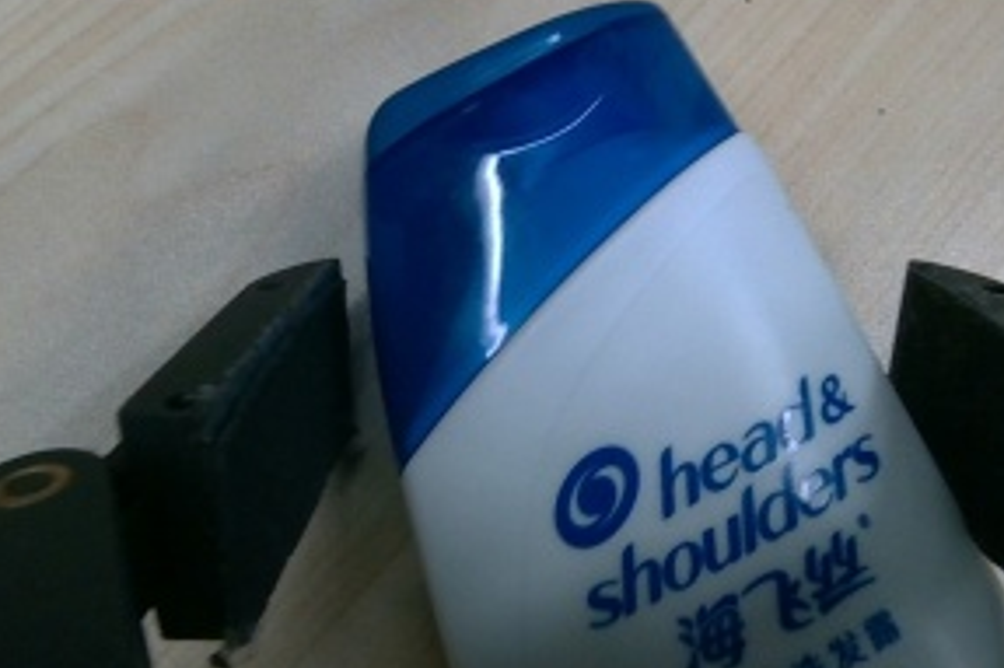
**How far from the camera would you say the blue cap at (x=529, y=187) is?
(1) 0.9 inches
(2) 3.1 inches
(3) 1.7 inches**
(2)

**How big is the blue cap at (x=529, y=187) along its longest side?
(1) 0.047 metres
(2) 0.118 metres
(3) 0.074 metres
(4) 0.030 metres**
(1)

